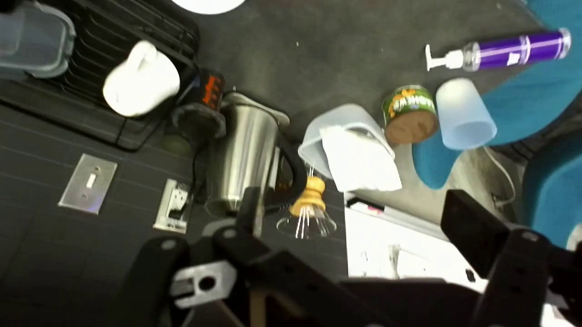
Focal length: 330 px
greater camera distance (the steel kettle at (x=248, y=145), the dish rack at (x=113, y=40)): the steel kettle
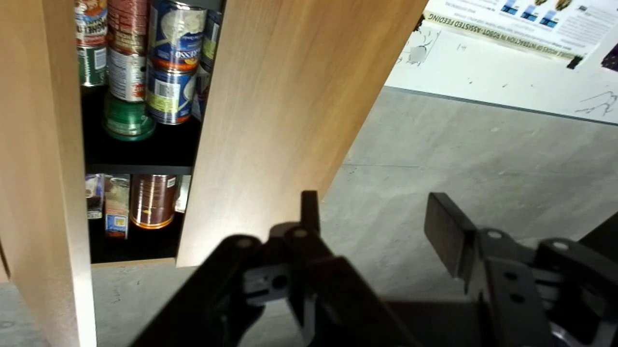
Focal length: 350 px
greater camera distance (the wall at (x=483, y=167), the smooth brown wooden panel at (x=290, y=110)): the wall
